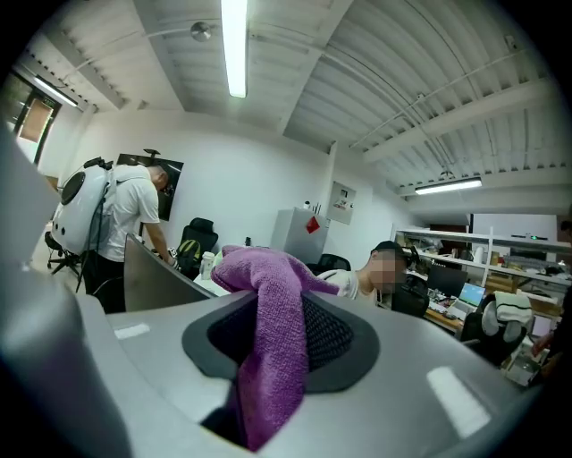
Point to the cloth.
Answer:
[273, 343]

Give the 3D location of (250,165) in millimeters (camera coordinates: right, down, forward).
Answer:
(-483, -837, 1754)

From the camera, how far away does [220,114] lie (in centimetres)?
158.2

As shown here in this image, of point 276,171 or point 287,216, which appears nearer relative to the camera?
point 287,216

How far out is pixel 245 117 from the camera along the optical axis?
1679mm

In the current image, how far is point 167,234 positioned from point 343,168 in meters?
2.725

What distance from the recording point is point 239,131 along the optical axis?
5.508ft

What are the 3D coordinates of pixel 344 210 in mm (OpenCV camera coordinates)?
(879, -234, 1917)

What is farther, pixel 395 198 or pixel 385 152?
pixel 395 198

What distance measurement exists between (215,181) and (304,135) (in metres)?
1.528

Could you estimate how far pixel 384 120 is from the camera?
1179 millimetres

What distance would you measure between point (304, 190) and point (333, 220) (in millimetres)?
612

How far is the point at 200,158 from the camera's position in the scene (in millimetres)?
1573

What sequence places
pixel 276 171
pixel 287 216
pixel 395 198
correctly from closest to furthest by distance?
pixel 287 216 → pixel 276 171 → pixel 395 198

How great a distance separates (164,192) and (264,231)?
1332 millimetres

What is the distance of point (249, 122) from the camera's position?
5.605 feet

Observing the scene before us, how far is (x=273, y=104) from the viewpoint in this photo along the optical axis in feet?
4.706

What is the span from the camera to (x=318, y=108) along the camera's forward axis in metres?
1.376
